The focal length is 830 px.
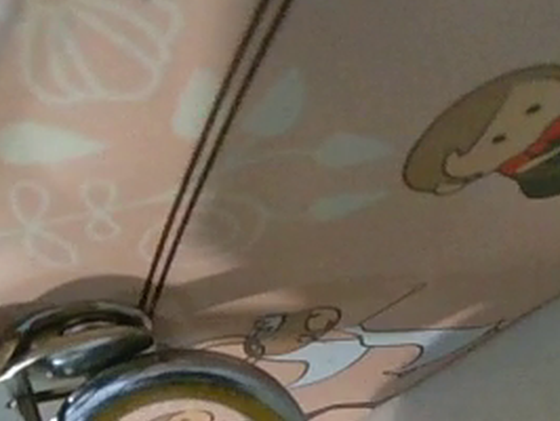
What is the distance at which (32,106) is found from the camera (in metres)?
0.051

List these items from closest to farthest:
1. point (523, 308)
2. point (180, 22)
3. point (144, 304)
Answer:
point (180, 22), point (144, 304), point (523, 308)

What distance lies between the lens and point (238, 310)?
8.2 cm

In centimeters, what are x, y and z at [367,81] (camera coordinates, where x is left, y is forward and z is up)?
(-0.6, 5.7, 0.9)

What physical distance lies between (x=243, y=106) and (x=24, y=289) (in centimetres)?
2.7

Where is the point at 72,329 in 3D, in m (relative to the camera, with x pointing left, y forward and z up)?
(0.019, 0.075, -0.011)

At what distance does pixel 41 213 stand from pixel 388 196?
0.093 feet

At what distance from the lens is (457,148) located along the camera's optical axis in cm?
6.7

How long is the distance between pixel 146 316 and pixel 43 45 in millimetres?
36

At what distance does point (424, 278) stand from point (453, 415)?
3.1 cm

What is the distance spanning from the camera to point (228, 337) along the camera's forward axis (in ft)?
0.287

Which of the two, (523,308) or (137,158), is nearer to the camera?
(137,158)

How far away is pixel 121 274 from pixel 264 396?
0.061 ft

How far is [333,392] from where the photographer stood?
10.9cm

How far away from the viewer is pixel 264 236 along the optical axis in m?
0.071

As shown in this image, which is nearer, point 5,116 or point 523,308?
point 5,116

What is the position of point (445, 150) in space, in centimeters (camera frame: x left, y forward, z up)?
(-1.3, 6.7, 0.5)

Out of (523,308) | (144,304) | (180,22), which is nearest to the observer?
(180,22)

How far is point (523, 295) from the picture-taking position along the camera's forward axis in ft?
0.310

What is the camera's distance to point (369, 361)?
10.3cm

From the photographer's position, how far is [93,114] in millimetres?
53

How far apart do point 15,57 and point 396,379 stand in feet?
0.250

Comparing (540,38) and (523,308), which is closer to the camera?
(540,38)
